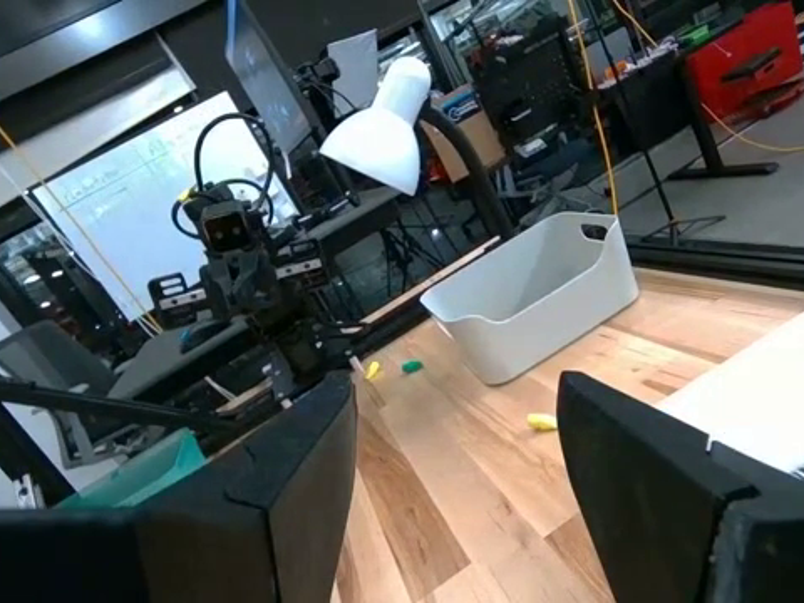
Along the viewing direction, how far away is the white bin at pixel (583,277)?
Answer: 50.1 centimetres
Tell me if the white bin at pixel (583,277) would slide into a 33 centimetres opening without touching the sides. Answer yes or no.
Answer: yes
